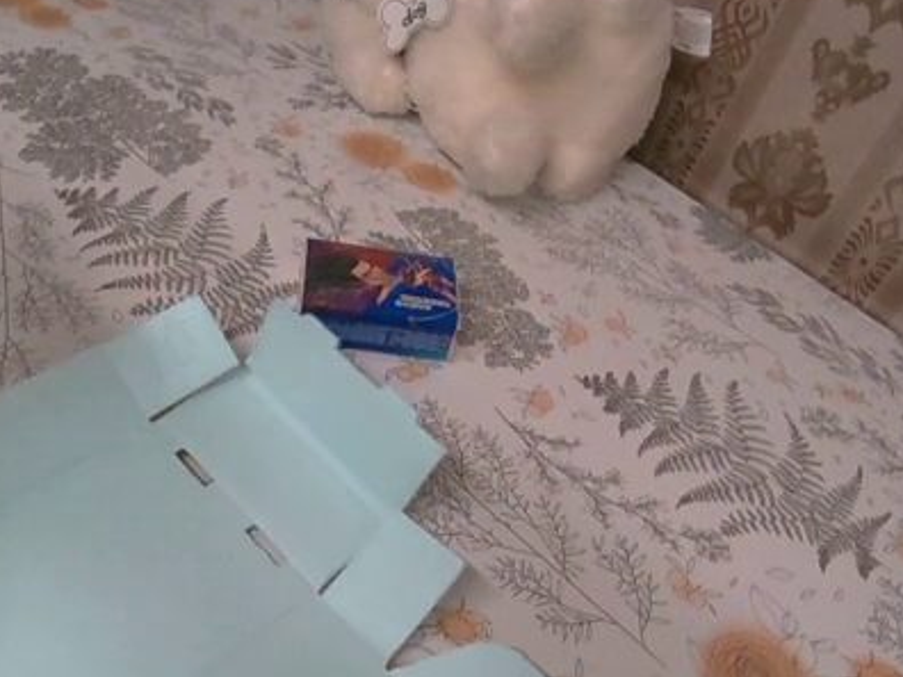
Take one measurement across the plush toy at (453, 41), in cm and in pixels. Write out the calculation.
Real span ≈ 21.9 cm
Edges: (322, 4), (658, 100)
Apparent span = √((658 − 322)² + (100 − 4)²) = 349 px
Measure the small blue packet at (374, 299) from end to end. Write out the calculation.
Real span ≈ 7.3 cm
Edges: (304, 289), (460, 312)
Apparent span = √((460 − 304)² + (312 − 289)²) = 158 px
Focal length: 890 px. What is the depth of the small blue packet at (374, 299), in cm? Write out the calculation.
Distance from the camera = focal length × real span ÷ apparent span = 890 × 7.3 ÷ 158 = 41.1 cm
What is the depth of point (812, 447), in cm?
43.9
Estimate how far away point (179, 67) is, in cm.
57.2
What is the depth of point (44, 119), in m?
0.51
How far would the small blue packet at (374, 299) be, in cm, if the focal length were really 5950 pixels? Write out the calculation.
Distance from the camera = focal length × real span ÷ apparent span = 5950 × 7.3 ÷ 158 = 274.9 cm
